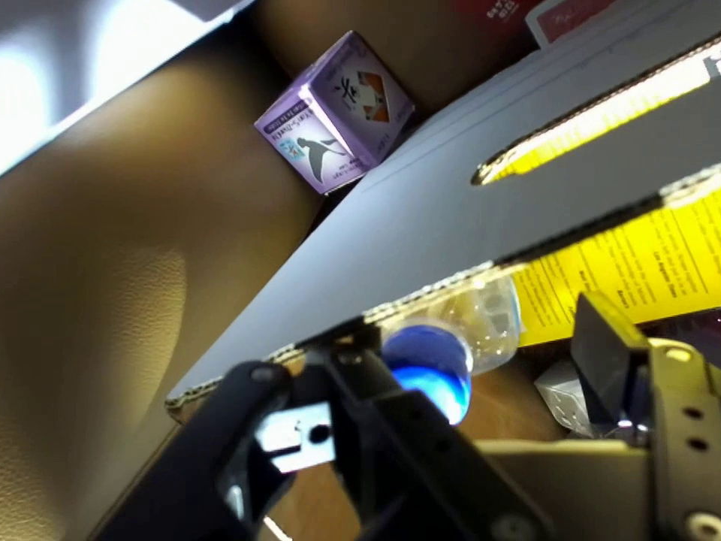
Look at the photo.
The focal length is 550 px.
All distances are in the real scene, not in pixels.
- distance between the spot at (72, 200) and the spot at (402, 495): 7.4 inches
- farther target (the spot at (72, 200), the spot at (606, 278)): the spot at (606, 278)
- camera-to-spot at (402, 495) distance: 3.4 inches
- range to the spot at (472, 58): 13.7 inches
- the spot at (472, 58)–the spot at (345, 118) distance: 3.8 inches
